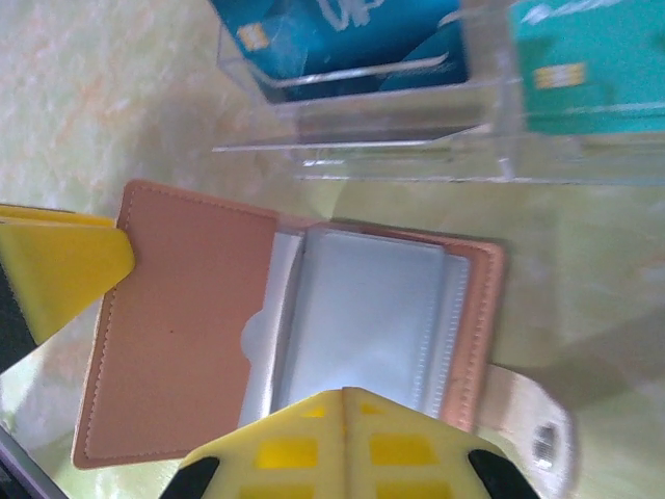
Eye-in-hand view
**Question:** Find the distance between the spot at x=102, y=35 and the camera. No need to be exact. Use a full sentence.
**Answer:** Along the camera's viewing axis, the spot at x=102, y=35 is 31 centimeters out.

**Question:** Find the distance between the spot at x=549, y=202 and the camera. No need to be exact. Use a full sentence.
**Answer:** Along the camera's viewing axis, the spot at x=549, y=202 is 14 centimeters out.

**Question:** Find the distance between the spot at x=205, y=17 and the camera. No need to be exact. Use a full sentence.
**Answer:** Along the camera's viewing axis, the spot at x=205, y=17 is 25 centimeters out.

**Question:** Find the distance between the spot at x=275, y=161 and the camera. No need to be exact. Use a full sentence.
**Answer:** Along the camera's viewing axis, the spot at x=275, y=161 is 20 centimeters out.

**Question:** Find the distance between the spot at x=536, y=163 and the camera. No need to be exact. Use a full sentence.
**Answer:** Along the camera's viewing axis, the spot at x=536, y=163 is 14 centimeters out.

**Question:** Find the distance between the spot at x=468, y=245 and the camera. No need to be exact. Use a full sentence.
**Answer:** Along the camera's viewing axis, the spot at x=468, y=245 is 15 centimeters out.

